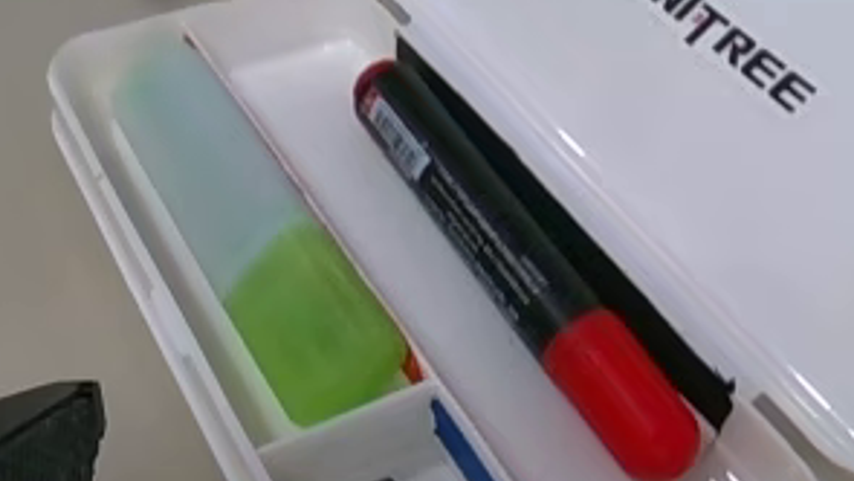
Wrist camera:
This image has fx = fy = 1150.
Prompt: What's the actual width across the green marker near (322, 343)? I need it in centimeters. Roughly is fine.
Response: 3 centimetres

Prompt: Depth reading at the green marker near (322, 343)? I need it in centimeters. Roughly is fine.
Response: 24 centimetres

